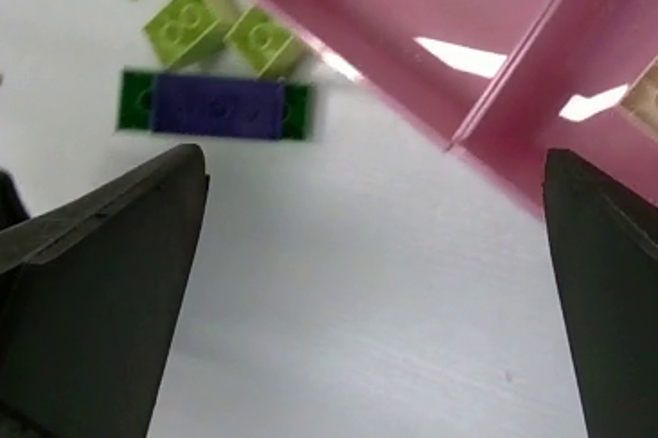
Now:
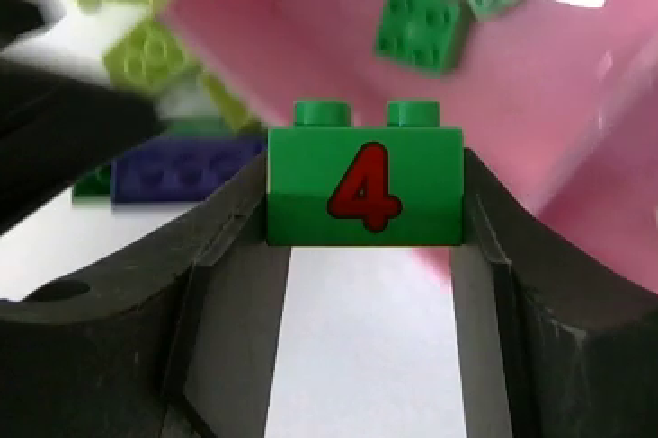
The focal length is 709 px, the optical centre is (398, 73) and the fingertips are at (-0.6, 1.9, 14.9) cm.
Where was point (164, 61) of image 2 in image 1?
[197, 25]
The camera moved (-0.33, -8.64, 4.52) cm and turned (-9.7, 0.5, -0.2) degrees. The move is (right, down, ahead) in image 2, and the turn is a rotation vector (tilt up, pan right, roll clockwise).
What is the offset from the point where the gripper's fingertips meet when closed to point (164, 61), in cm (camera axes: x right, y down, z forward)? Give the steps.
Match in image 1: (197, 25)
Lens distortion: small
With the camera's turn undone = (197, 25) rotated by (9.7, -0.5, 0.2) degrees = (185, -99)
Disparity in y = -99 - 61 = -160 px
Pixels from centre = -99 - 73 = -172 px
Depth = (focal length * move down - pixels from centre * move ahead) / disparity = (709 * (-8.64) - (-172) * 4.52) / (-160) = (-6125.76 - (-777.44)) / (-160) = -5348.32 / (-160) = 33.4 cm
Right of the camera = (x - centre x) * depth / focal length = (164 - 398) * 33.4 / 709 = -11.0 cm
Down from the camera = (y - centre y) * depth / focal length = (61 - 73) * 33.4 / 709 = -0.6 cm
From the fingertips = (right, down, depth) - fingertips = (-11.0, -0.6, 33.4) - (-0.6, 1.9, 14.9) = (-10.4, -2.5, 18.5) cm
Is that point where the fingertips would close? no
